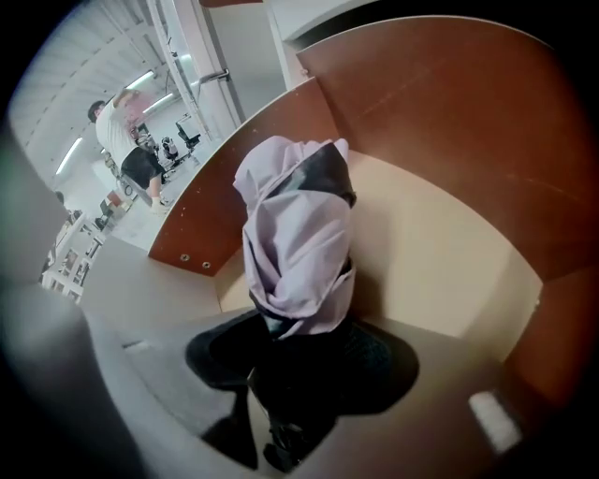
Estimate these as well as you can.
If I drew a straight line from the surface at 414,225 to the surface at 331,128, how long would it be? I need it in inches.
Somewhere around 5.4 in.
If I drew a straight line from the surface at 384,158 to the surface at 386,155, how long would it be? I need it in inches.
Somewhere around 0.2 in.
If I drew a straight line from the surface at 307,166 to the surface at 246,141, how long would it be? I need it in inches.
Somewhere around 3.6 in.
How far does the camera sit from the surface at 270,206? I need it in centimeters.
Roughly 6.1 cm from the viewpoint.
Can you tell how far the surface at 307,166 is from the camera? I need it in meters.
About 0.061 m from the camera.
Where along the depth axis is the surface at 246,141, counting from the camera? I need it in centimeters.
Estimated at 10.9 cm.
